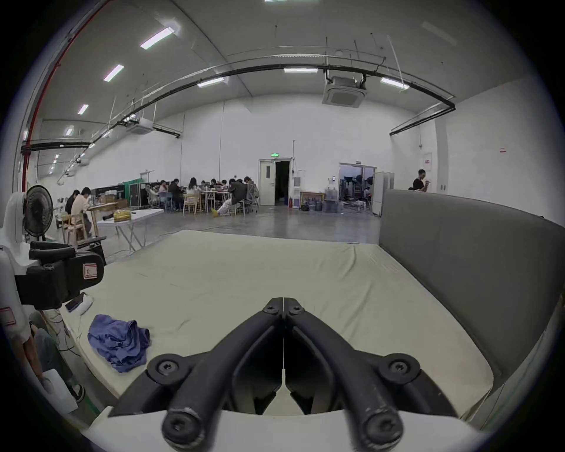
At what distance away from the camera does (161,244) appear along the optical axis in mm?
1182

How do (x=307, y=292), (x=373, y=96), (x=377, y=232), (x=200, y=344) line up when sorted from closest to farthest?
1. (x=200, y=344)
2. (x=307, y=292)
3. (x=377, y=232)
4. (x=373, y=96)

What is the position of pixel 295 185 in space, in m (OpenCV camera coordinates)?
(0.571, -1.741, 6.955)

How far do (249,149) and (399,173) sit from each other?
6946 millimetres

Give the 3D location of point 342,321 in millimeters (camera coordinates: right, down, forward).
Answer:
(223, 357, 535)

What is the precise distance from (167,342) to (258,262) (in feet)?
2.309

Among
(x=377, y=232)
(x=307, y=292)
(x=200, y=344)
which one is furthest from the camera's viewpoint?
(x=377, y=232)

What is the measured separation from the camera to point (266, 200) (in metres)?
7.508

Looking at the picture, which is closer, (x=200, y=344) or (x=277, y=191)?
(x=200, y=344)

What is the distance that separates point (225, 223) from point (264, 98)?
6181mm

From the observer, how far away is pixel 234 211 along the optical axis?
5233 millimetres

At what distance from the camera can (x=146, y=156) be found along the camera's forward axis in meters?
7.449

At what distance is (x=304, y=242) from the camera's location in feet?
4.653

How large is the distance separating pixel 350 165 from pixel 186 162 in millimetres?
8025

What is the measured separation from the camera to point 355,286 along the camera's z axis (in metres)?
0.757

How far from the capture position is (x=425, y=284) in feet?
2.185

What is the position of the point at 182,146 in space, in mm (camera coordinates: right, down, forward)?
(-5305, -4222, 7256)

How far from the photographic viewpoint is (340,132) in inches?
246.07

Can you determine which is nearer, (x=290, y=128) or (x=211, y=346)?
(x=211, y=346)

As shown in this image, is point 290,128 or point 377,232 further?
point 290,128

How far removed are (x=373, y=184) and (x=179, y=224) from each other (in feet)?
24.560

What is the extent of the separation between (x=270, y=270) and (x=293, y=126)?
719.9cm

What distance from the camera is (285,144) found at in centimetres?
669.6
